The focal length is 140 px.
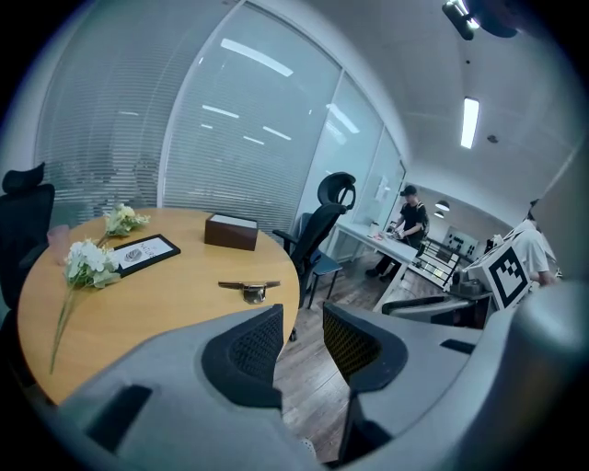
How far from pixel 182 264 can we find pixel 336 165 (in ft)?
4.93

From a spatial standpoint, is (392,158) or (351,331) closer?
(351,331)

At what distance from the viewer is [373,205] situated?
7.433 ft

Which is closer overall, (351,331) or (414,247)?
(351,331)

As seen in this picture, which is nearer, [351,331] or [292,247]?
[351,331]

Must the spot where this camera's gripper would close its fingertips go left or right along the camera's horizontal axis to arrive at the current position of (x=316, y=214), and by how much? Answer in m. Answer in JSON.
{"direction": "right", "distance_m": 0.051}

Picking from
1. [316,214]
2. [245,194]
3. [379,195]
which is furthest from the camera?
[379,195]

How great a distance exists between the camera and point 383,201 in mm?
2498

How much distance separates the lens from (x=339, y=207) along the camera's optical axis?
56.1 centimetres

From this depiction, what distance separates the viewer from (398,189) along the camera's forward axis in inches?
114.05

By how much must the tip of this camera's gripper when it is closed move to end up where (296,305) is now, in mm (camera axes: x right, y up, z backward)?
(-14, -136, -236)

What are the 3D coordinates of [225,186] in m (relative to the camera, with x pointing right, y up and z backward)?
(-0.499, 0.331, -0.857)

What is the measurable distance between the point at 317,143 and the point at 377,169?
133.6 centimetres

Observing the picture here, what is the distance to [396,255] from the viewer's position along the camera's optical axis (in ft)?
3.99

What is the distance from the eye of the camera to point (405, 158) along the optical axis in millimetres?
2360

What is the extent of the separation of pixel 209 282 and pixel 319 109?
4.713 ft

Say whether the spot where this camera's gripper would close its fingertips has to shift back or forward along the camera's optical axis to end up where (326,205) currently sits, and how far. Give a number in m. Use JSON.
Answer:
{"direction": "forward", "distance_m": 0.365}

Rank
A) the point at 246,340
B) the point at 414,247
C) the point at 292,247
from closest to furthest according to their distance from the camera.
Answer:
1. the point at 246,340
2. the point at 292,247
3. the point at 414,247

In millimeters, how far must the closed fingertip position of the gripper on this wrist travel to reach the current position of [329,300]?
1514

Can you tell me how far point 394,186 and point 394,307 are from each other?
333.0cm

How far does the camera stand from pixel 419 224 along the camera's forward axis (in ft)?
5.48

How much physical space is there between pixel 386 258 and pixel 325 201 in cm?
221.6

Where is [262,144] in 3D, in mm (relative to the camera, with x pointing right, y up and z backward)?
(-258, 640, -871)

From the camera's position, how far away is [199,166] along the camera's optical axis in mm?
703

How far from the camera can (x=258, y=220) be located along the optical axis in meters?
1.12

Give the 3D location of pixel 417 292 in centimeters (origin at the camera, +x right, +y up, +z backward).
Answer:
(214.3, -106.0, -195.9)

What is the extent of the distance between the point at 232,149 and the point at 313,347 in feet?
4.97
